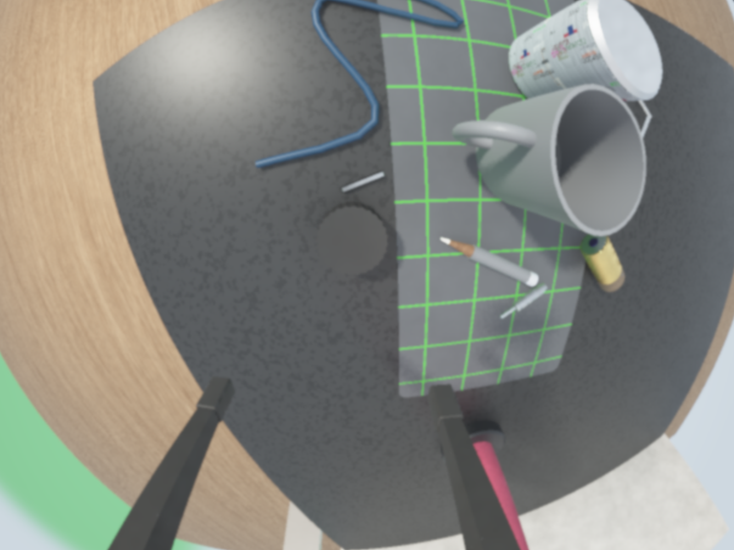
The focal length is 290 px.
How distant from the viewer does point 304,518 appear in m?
1.24

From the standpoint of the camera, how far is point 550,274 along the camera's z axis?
0.25 metres

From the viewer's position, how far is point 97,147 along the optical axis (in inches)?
32.78

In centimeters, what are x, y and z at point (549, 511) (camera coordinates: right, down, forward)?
(50.4, 63.5, 49.3)

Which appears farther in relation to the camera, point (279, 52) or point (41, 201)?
point (41, 201)

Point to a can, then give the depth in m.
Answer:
(578, 62), 0.110 m

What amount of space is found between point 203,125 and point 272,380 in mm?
255

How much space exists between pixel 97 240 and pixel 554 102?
1666 millimetres

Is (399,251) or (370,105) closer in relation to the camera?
(370,105)

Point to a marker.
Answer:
(494, 262)

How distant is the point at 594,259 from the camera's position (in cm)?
22.1

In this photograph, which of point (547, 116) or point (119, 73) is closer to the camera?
point (547, 116)

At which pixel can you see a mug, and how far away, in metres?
(582, 157), 0.179 metres

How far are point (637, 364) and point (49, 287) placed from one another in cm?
258.0

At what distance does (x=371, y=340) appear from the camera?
0.887 feet

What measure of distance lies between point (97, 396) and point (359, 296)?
2.47m

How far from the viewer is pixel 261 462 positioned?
34.8cm

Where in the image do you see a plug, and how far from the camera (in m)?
(526, 298), 0.251 m

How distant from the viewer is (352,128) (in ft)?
0.66

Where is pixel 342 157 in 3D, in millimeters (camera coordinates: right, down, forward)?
(-18, -90, 210)

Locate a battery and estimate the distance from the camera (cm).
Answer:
(603,262), 21.7 cm

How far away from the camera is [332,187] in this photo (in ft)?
0.72
